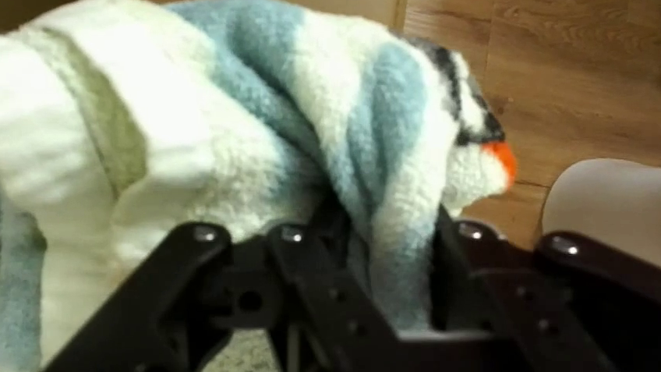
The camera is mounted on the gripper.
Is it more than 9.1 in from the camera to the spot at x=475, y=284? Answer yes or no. no
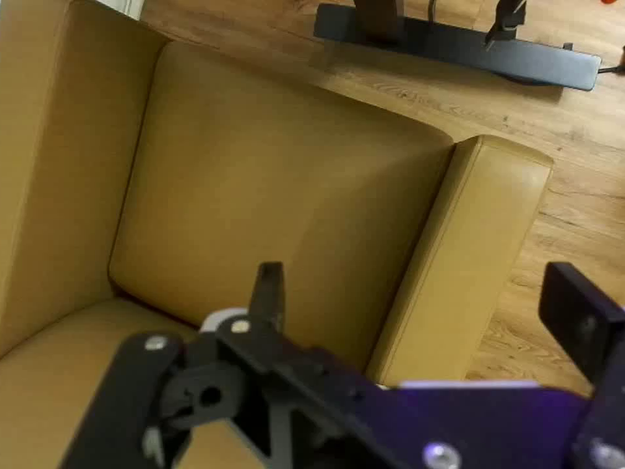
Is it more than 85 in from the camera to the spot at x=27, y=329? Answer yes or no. no
